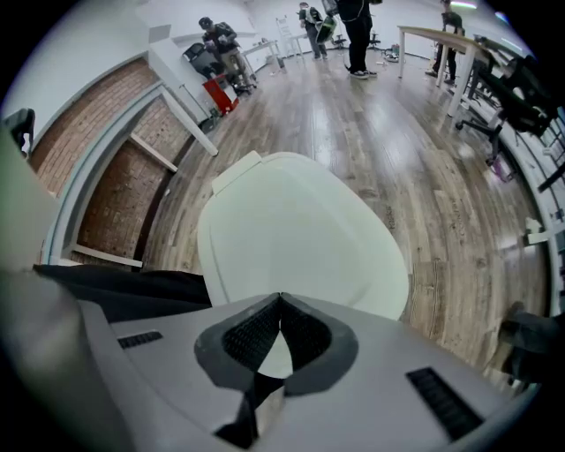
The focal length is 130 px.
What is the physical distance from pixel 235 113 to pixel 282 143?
1.223 m

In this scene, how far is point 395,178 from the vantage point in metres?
0.492

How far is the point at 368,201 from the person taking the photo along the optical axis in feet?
1.659

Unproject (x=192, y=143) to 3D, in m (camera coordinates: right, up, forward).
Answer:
(-1.216, 1.164, 1.436)

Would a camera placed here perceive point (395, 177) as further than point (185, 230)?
No

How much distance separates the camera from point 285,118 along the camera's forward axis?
928 mm

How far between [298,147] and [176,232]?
41.80 inches

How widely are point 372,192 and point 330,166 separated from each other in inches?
9.74

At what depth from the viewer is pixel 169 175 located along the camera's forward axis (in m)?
1.236

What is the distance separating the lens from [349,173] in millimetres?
579

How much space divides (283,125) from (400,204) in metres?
0.960

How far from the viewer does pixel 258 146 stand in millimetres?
886

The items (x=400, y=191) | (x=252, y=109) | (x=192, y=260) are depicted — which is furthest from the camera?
(x=252, y=109)

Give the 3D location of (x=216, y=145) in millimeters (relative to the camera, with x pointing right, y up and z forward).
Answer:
(-646, 836, 1131)

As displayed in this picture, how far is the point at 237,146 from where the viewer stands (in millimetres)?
985

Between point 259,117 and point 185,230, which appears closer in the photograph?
point 185,230

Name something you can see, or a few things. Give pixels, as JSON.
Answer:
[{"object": "lid", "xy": [301, 229]}]

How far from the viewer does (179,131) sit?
1243 millimetres
